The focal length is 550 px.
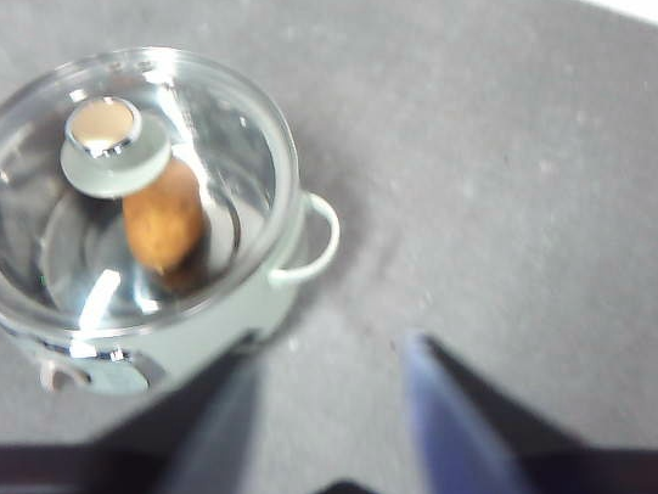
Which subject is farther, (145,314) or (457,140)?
(457,140)

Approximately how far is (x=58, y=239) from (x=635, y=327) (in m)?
0.505

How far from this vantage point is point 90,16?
66.8 cm

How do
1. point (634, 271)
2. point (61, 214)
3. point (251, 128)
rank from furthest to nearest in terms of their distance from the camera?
1. point (634, 271)
2. point (61, 214)
3. point (251, 128)

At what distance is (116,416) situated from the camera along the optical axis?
1.473 ft

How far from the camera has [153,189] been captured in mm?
415

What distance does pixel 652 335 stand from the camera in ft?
1.575

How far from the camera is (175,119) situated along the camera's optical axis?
462mm

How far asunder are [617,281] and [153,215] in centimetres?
41.0

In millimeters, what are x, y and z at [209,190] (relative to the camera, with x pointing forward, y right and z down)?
(508, -110, -52)

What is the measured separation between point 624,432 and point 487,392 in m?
0.421

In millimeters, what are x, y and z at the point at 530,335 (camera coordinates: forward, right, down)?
(480, 177, 77)

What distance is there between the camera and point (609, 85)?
0.620m

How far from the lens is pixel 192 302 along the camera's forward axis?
0.351 m

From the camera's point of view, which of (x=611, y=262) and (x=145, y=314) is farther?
(x=611, y=262)

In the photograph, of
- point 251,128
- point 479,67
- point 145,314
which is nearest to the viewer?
point 145,314

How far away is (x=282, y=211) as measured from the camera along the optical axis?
384mm

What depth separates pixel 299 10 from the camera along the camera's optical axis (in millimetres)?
679

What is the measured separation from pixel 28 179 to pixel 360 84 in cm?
35.5

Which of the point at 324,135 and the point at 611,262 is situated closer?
the point at 611,262

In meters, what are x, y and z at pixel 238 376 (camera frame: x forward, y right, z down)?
(0.103, -0.017, 0.024)

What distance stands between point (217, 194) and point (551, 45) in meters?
0.439

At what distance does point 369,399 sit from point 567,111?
0.388 meters
